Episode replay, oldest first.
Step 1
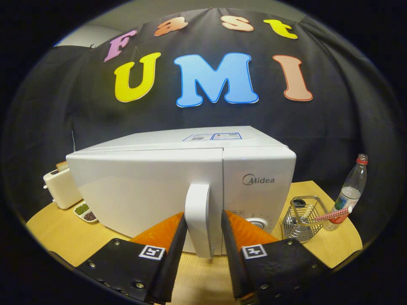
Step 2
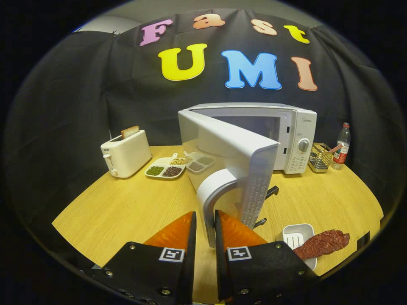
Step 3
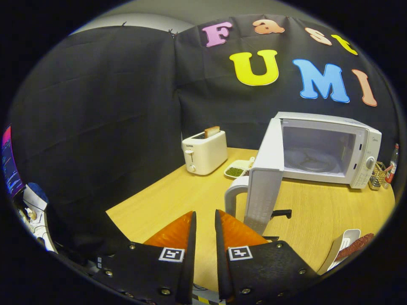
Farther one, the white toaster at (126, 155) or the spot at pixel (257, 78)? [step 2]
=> spot at pixel (257, 78)
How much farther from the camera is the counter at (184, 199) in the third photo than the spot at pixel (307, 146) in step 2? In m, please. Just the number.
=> 0.112
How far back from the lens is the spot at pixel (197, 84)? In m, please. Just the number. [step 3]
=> 0.914
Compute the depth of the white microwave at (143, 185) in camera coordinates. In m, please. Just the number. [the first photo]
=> 0.148
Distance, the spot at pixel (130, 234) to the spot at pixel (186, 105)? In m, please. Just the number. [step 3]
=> 0.992
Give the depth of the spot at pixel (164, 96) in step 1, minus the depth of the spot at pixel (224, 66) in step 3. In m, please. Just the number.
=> -0.197
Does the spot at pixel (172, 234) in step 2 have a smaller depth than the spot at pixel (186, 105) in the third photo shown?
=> yes
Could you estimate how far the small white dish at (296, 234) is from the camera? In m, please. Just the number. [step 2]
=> 0.183
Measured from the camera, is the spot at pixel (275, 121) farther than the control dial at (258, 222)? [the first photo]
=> yes
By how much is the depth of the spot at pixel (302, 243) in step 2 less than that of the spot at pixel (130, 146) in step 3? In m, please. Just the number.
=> 0.595
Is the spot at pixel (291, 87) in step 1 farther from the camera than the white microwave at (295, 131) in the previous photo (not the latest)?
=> yes
